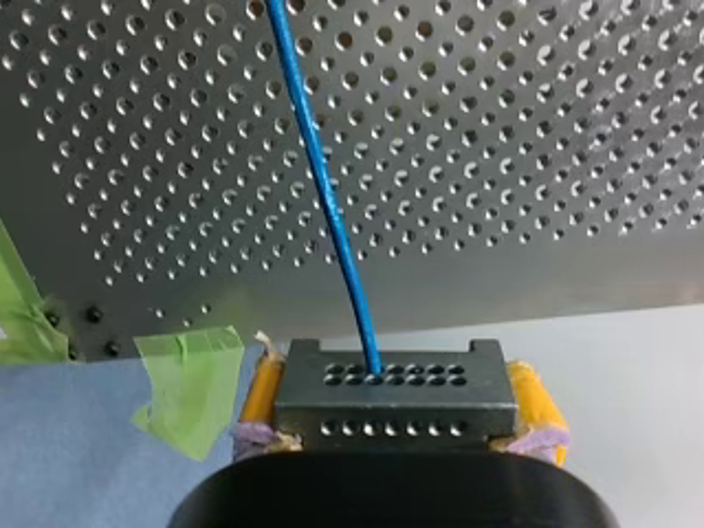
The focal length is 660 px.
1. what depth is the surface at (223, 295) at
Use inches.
17in.
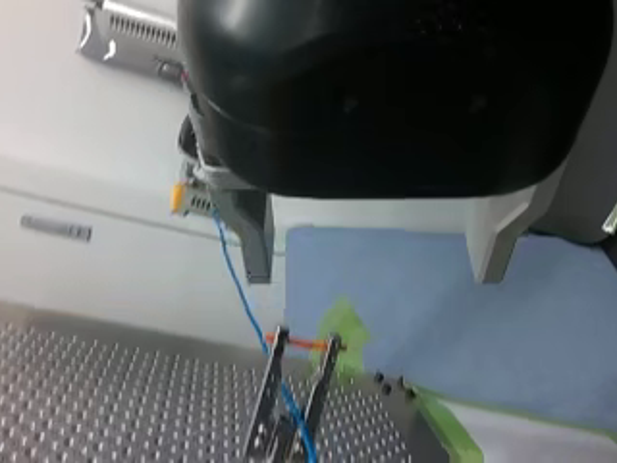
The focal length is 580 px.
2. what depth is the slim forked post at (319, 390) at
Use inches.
10in.
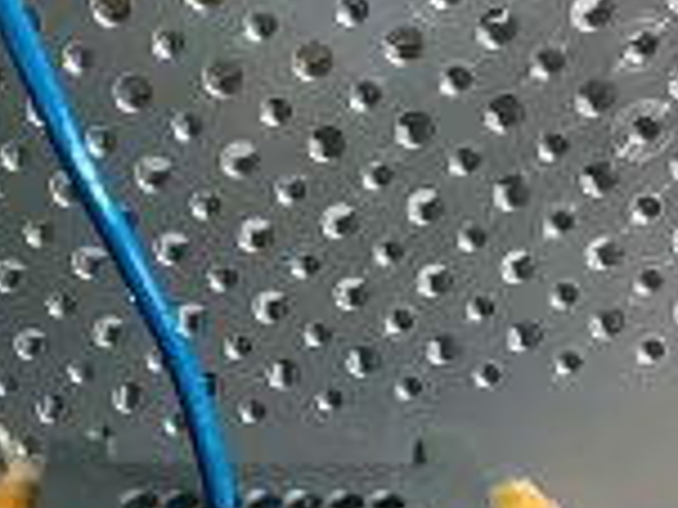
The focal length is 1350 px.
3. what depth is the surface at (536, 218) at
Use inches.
13in.
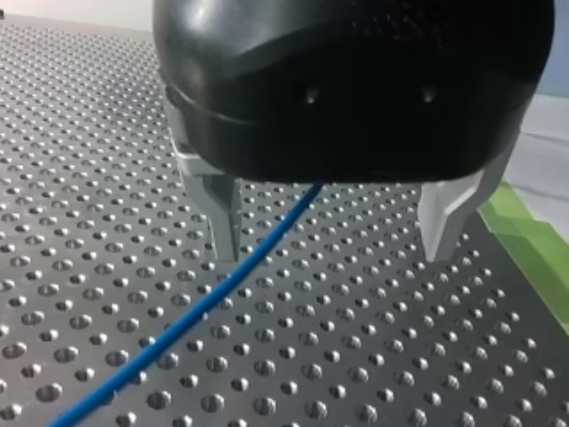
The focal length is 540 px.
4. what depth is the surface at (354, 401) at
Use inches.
8in.
